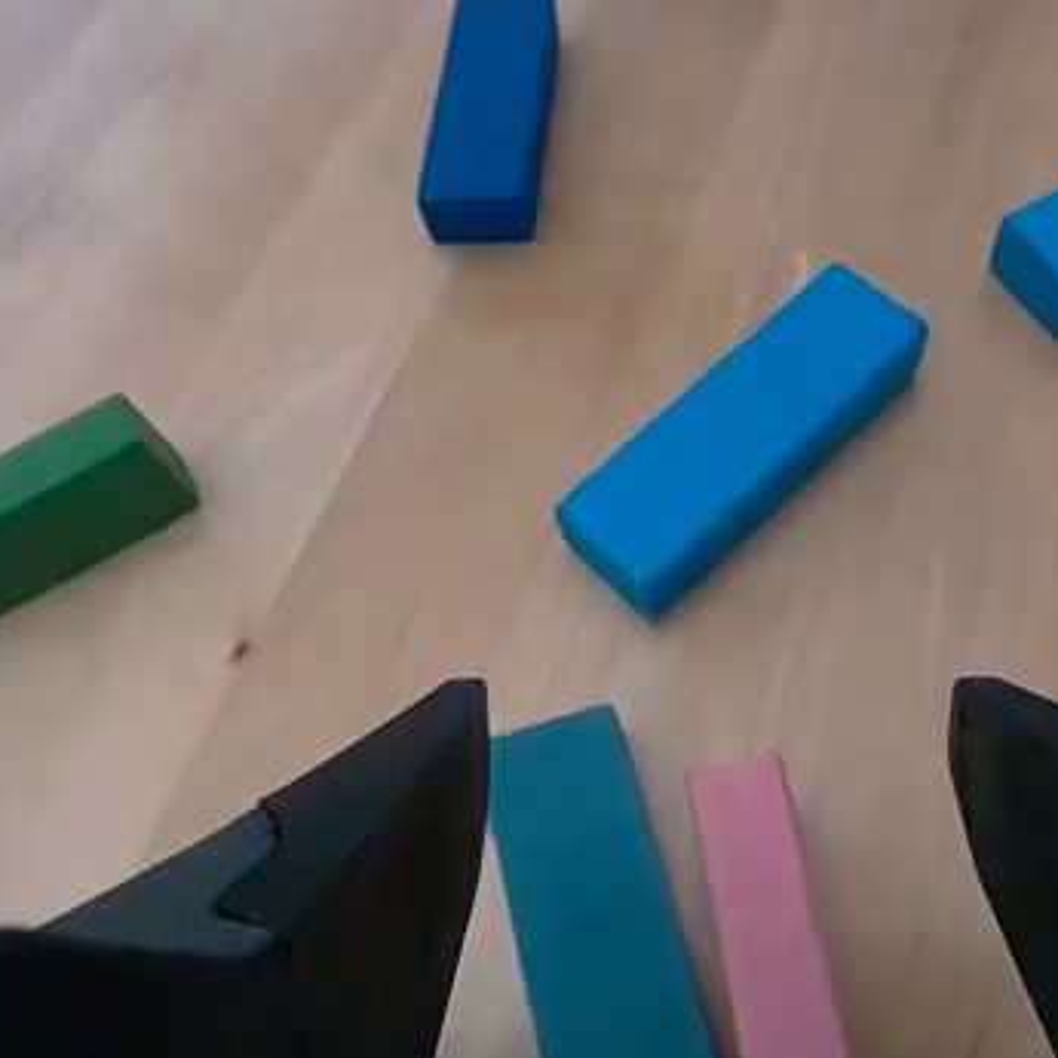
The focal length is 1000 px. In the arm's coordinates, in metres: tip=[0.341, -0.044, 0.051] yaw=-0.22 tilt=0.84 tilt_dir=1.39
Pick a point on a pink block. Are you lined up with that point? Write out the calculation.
Pink block: at (783, 1016)
Spot straight below the gripper: (702, 817)
Error right in the image: about 0.009 m
Error up in the image: about -0.027 m
Image right, in the arm's axes = (cos(yaw), sin(yaw)) = (cos(-0.22), sin(-0.22)) = (0.976, -0.218)
Image up, in the arm's axes = (-sin(yaw), cos(yaw)) = (0.218, 0.976)
Move = error right * image right + error up * image up = 0.009 * (0.976, -0.218) + (-0.027) * (0.218, 0.976) = (0.003, -0.028) m
New position = tip + move = (0.341, -0.044) + (0.003, -0.028) = (0.344, -0.072) m
Distance to move = sqrt(0.003^2 + (-0.028)^2) = 0.028 m
Lined up (within 0.02 m)? 0.028 >= 0.02, so no
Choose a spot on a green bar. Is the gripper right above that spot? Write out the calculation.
Green bar: at (53, 504)
Spot straight below the gripper: (702, 817)
Error right in the image: about -0.118 m
Error up in the image: about 0.062 m
Image right, in the arm's axes = (cos(yaw), sin(yaw)) = (cos(-0.22), sin(-0.22)) = (0.976, -0.218)
Image up, in the arm's axes = (-sin(yaw), cos(yaw)) = (0.218, 0.976)
Move = error right * image right + error up * image up = -0.118 * (0.976, -0.218) + 0.062 * (0.218, 0.976) = (-0.102, 0.086) m
New position = tip + move = (0.341, -0.044) + (-0.102, 0.086) = (0.239, 0.042) m
Distance to move = sqrt((-0.102)^2 + 0.086^2) = 0.133 m
Lined up (within 0.02 m)? 0.133 >= 0.02, so no
